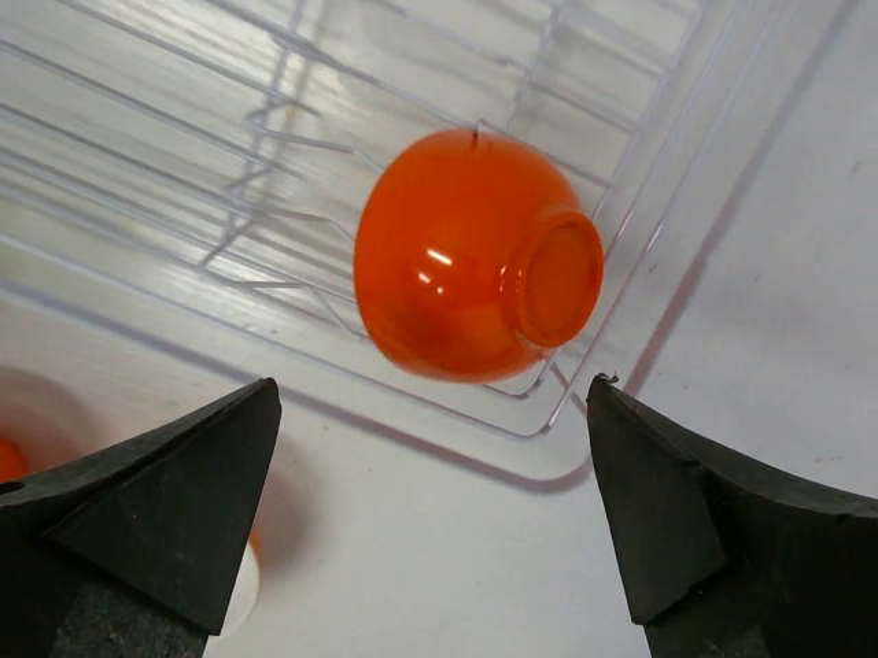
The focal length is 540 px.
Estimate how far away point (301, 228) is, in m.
0.291
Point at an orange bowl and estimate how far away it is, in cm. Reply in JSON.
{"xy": [480, 254], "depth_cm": 18.8}
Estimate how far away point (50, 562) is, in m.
0.066
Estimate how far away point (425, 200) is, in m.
0.192
